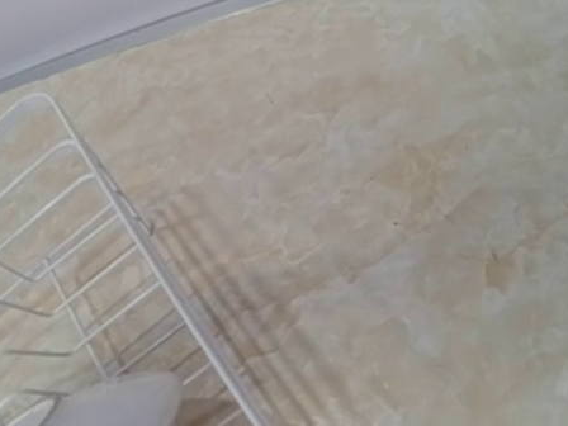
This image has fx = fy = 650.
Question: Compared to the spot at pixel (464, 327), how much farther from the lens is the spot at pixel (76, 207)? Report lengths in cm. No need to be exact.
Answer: roughly 12 cm

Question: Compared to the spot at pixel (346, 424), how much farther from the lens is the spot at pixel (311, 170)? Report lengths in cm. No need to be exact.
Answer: roughly 8 cm

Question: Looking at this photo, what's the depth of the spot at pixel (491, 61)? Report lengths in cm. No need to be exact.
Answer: roughly 38 cm

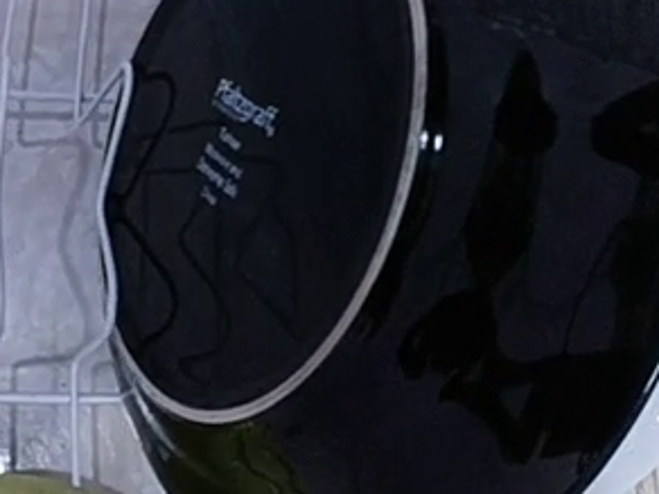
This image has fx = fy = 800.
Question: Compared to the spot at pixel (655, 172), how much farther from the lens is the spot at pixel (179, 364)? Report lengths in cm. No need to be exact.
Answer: roughly 6 cm

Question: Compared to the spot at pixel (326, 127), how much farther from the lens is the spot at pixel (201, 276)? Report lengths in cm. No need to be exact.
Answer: roughly 3 cm

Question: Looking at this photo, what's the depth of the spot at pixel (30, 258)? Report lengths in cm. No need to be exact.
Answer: roughly 29 cm

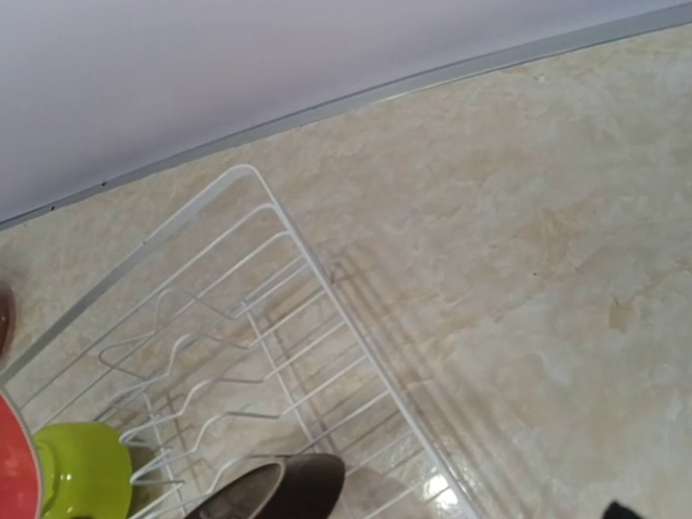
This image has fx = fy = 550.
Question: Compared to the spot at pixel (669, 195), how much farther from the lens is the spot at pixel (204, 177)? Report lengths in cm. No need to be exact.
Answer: roughly 22 cm

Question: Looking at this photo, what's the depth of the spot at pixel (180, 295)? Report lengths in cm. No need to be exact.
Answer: roughly 49 cm

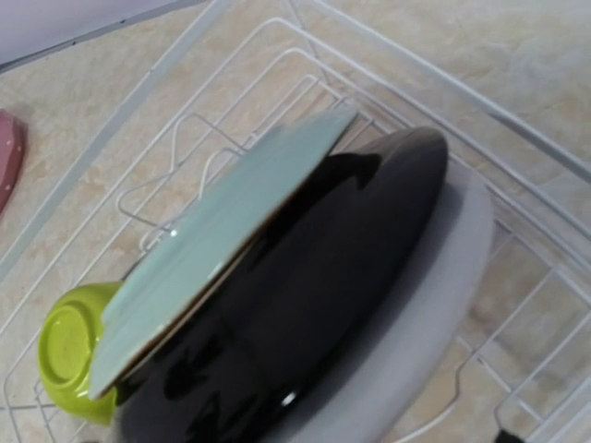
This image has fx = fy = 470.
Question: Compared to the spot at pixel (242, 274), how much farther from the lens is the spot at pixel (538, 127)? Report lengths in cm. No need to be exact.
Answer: roughly 13 cm

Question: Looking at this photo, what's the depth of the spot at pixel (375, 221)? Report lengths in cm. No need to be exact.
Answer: roughly 14 cm

